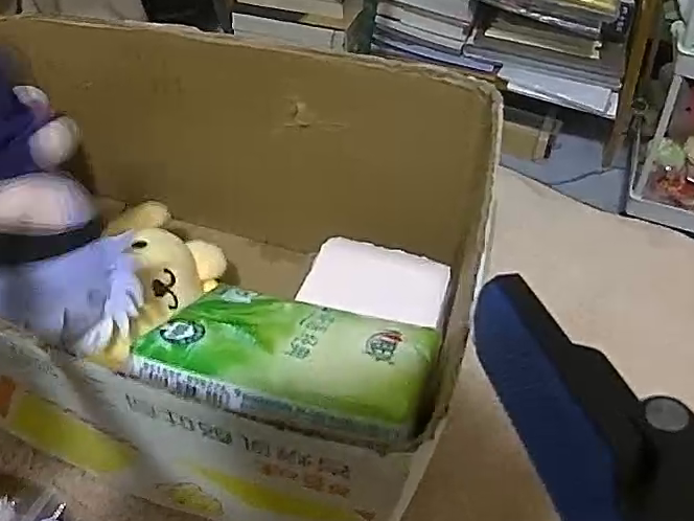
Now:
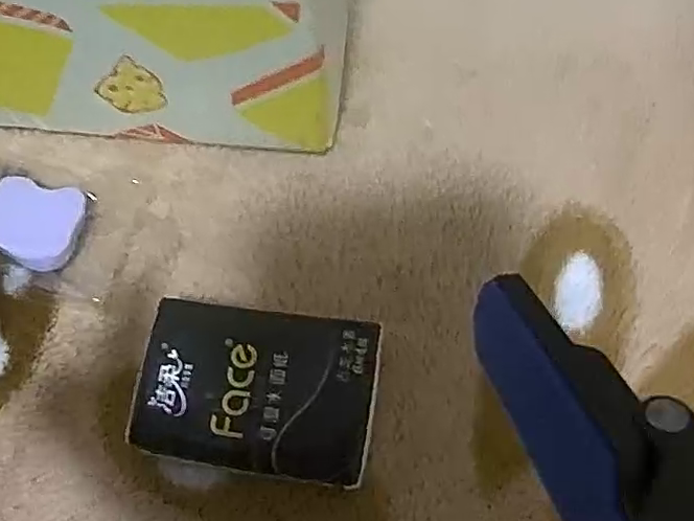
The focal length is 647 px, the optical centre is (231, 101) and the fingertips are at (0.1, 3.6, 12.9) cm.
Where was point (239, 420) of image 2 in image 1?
out of view
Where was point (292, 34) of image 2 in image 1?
out of view
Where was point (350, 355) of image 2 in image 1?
out of view
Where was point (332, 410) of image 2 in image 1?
out of view
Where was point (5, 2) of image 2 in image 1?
[80, 414]
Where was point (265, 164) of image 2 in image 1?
out of view
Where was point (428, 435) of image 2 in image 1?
out of view
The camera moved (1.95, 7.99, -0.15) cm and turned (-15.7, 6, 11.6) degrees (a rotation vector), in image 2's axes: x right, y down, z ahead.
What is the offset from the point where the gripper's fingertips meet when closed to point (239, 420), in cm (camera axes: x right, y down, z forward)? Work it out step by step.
In image 1: out of view, so can't triangulate
Depth ≈ 15.5 cm
Right of the camera ≈ 0.2 cm
Down from the camera ≈ 8.3 cm
From the fingertips = (right, down, depth) − fingertips = (0.2, 8.3, 15.5) − (0.1, 3.6, 12.9) = (0.1, 4.7, 2.6) cm
Would closing now pinch that exact spot? no
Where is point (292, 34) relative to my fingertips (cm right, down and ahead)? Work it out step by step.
In image 1: out of view, so can't triangulate
Depth ≈ 17.2 cm
Right of the camera = (x − centre x) × depth / focal length = (292 − 231) × 17.2 / 647 = 1.6 cm
Down from the camera = (y − centre y) × depth / focal length = (34 − 101) × 17.2 / 647 = -1.8 cm
From the fingertips = (right, down, depth) − fingertips = (1.6, -1.8, 17.2) − (0.1, 3.6, 12.9) = (1.5, -5.4, 4.3) cm
Would closing now pinch that exact spot? no
